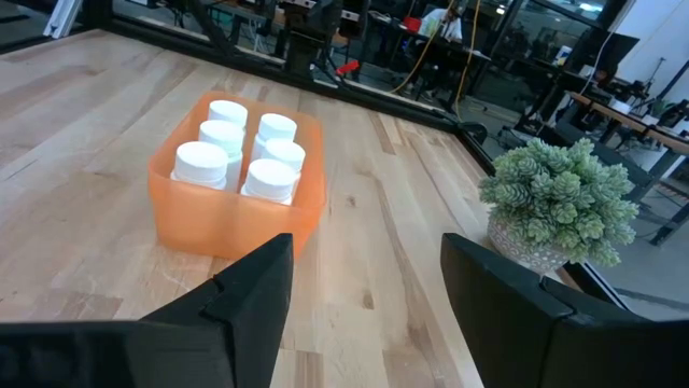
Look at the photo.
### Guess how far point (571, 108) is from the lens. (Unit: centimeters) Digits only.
320.0

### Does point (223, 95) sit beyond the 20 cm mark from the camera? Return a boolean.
True

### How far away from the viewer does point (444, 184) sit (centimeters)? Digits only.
53.6

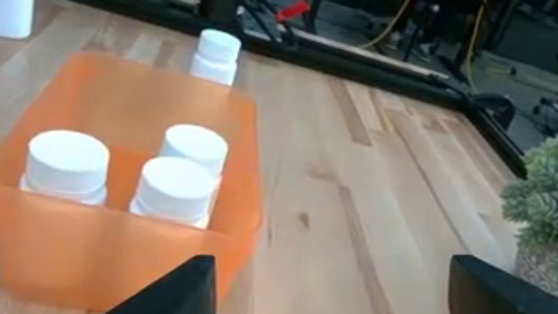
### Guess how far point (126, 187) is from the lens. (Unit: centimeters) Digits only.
38.1

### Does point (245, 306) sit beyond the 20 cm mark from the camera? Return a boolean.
True

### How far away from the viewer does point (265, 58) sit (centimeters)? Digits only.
72.7

